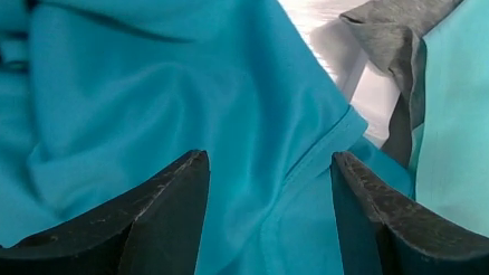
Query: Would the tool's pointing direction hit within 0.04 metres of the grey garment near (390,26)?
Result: no
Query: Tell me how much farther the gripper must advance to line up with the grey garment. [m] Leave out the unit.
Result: 0.113
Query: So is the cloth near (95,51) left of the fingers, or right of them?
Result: left
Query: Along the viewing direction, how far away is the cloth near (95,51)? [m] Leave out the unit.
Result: 0.191
